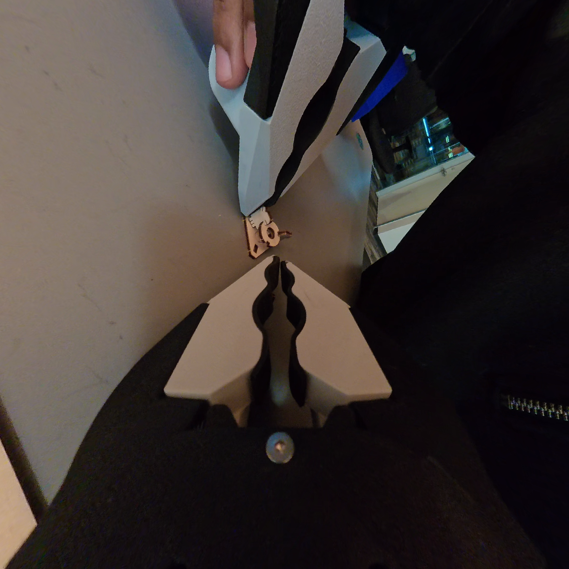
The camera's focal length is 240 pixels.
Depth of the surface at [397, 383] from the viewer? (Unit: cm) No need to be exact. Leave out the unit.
7
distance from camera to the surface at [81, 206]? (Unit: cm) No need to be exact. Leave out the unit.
9
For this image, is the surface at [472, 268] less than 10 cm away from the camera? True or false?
False.
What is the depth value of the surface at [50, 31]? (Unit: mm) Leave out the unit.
92
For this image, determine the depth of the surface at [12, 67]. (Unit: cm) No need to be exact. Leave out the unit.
8
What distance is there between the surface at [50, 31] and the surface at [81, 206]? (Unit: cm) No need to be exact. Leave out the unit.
7
